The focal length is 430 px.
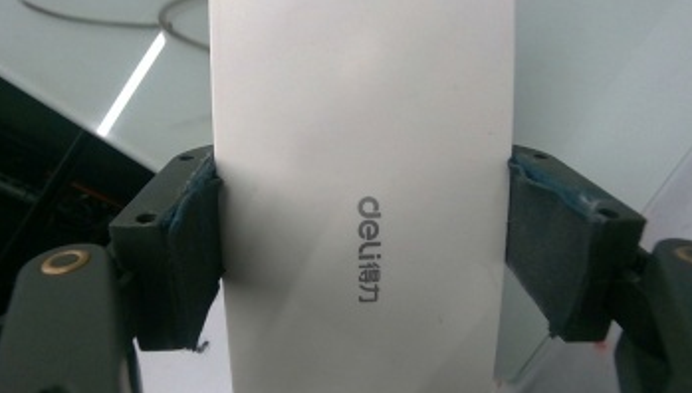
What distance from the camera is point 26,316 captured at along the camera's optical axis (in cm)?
6.0

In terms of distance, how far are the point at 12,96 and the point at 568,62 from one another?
1815mm

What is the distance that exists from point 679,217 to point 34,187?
197.0 cm

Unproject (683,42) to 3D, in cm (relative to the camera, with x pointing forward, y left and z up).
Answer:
(12.9, -9.9, 4.5)

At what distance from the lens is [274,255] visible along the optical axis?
0.099 meters

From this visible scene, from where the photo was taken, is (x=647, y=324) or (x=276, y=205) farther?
(x=276, y=205)

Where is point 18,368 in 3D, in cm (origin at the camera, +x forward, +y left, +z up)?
(5.2, 4.0, -2.1)

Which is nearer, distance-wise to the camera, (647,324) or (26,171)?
(647,324)

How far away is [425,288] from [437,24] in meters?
0.061

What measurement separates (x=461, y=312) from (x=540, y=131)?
0.205 feet

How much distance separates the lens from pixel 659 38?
0.128 m

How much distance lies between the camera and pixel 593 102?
0.129m

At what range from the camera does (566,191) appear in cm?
8.2

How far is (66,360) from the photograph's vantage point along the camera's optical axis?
0.173 feet

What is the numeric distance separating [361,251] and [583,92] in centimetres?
8.5

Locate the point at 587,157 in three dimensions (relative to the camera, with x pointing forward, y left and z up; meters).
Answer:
(0.132, -0.073, 0.012)

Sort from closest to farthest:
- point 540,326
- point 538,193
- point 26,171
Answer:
1. point 538,193
2. point 540,326
3. point 26,171

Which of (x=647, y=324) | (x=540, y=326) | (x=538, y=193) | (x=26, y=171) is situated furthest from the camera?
(x=26, y=171)

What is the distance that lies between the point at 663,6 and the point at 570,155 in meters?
0.049

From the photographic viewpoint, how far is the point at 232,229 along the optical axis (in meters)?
0.099

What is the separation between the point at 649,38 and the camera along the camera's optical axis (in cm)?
12.8

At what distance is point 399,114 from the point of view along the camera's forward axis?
9.8 cm

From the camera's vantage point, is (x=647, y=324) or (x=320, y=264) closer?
(x=647, y=324)
